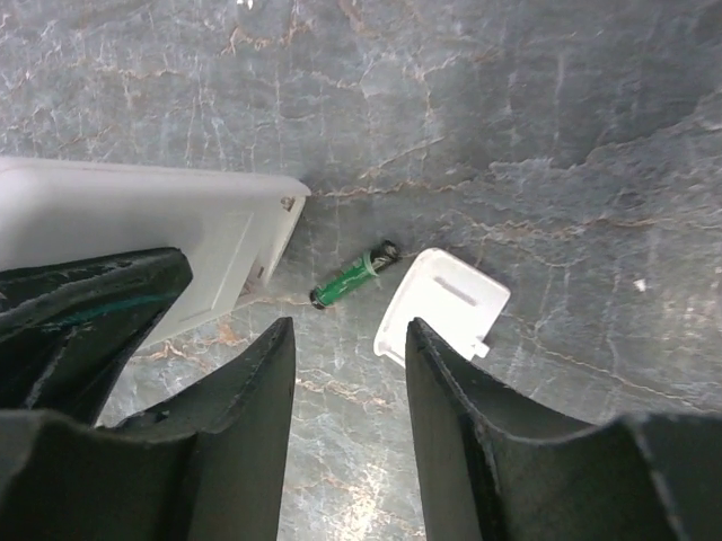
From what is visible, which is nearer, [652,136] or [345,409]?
[652,136]

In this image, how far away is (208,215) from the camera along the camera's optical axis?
0.134 meters

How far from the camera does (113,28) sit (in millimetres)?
249

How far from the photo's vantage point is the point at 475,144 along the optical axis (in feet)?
0.562

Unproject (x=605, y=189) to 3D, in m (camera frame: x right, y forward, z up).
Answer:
(0.077, 0.154, 0.025)

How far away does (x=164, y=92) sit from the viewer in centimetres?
23.8

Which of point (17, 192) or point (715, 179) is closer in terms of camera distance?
point (17, 192)

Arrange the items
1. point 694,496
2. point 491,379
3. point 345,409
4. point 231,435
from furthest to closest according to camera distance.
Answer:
point 345,409 > point 491,379 > point 231,435 > point 694,496

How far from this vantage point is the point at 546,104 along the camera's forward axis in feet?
0.519

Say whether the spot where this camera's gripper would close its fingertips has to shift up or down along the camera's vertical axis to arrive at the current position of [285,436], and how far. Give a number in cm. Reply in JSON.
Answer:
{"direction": "down", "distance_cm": 2.4}

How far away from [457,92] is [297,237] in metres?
0.089

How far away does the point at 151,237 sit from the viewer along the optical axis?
4.57 inches

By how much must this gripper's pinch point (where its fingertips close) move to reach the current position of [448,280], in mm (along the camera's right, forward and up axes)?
(35, 30, 14)

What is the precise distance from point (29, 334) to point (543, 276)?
0.480 ft

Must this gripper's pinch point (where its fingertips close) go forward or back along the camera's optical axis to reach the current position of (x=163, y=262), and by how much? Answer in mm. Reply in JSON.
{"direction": "back", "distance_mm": 33}

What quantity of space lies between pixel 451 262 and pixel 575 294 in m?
0.043

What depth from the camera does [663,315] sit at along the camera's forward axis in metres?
0.152

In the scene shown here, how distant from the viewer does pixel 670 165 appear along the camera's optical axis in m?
0.145

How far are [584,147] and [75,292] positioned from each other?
147 millimetres

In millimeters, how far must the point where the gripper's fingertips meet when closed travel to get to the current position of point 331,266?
62

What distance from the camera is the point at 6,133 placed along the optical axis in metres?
0.311

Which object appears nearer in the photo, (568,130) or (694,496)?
(694,496)

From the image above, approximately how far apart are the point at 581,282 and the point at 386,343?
7.7 cm

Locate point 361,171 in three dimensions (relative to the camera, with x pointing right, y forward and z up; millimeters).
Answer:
(0, 194, 39)

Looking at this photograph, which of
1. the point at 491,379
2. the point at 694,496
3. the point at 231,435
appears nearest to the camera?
the point at 694,496

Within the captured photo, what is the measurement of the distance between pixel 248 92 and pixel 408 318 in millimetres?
121

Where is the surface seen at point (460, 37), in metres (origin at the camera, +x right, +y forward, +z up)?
(0.034, 0.168, 0.080)
